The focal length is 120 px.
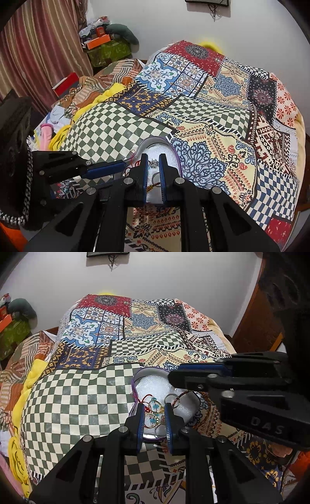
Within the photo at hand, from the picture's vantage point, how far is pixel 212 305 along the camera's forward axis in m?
1.328

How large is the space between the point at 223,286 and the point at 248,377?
1.829 meters

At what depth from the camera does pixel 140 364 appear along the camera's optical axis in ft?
0.702

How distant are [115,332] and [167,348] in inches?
7.77

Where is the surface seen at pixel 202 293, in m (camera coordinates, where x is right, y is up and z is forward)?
(0.604, 1.071, 1.163)

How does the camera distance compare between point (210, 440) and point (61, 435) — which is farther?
point (61, 435)

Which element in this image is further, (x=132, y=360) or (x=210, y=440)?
(x=132, y=360)

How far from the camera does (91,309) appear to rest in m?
0.346

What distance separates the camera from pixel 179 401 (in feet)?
0.537

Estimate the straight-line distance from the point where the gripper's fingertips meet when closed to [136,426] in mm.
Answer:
47

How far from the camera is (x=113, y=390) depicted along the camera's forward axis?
0.566 ft

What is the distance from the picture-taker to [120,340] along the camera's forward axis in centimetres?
33.5

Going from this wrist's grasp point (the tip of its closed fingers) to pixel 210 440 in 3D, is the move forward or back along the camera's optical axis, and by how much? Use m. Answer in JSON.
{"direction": "back", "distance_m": 0.060}

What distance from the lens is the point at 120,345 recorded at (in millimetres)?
306

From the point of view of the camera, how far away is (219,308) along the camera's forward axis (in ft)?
4.536

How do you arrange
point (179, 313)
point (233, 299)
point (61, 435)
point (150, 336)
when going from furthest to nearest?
point (233, 299), point (179, 313), point (150, 336), point (61, 435)

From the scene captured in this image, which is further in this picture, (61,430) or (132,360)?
(132,360)

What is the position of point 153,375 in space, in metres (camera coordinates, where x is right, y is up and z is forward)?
(-0.004, 0.002, 0.181)

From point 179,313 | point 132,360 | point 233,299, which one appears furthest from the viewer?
point 233,299

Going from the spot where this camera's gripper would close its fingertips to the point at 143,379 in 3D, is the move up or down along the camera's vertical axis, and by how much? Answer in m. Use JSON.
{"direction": "up", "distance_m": 0.031}

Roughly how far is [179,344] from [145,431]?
22.7 centimetres

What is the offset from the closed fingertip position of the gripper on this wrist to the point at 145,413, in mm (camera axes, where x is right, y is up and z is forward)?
(-12, -13, 19)

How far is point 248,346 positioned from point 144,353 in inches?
77.26

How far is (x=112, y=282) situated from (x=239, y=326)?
2.021 meters

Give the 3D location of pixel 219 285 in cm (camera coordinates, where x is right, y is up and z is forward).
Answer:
(85.3, 123.0, 106.7)

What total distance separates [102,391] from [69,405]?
5.6 cm

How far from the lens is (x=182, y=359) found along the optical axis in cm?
26.5
